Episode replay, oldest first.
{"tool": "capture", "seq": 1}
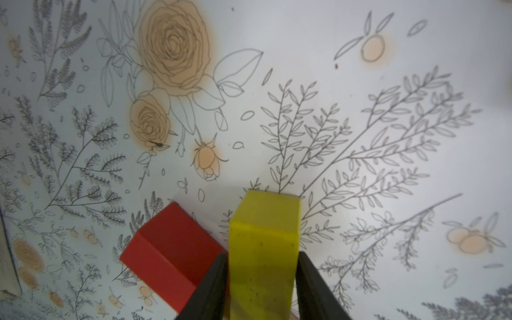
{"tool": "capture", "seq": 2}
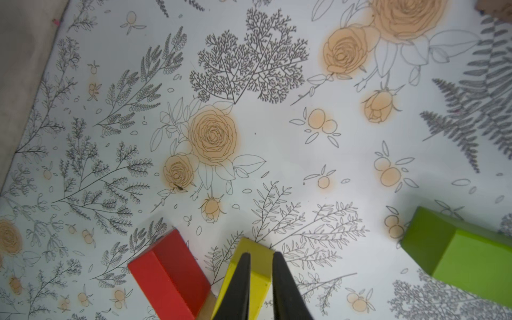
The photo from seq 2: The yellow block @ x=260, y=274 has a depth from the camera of 12 centimeters.
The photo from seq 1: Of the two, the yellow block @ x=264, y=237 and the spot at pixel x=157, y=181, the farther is the spot at pixel x=157, y=181.
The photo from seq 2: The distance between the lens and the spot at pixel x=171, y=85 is 14 centimeters.
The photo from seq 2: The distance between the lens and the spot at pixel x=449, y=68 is 11 centimeters.
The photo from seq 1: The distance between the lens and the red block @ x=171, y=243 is 10 centimeters.
